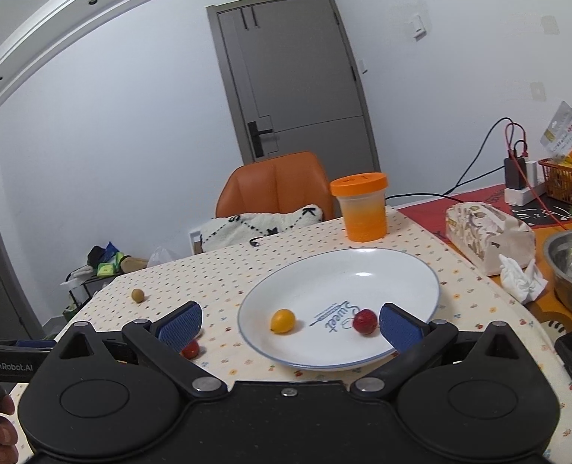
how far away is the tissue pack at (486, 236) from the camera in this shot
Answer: 10 in.
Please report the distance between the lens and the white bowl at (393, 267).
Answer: 12 in.
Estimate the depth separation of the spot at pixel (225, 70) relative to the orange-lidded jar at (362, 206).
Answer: 44 in.
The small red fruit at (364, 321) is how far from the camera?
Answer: 9 in.
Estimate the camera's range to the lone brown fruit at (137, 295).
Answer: 18 in.
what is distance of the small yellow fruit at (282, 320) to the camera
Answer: 11 in.
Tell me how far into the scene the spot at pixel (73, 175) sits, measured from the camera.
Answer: 65 in.
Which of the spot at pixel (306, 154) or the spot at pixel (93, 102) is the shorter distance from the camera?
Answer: The spot at pixel (306, 154).
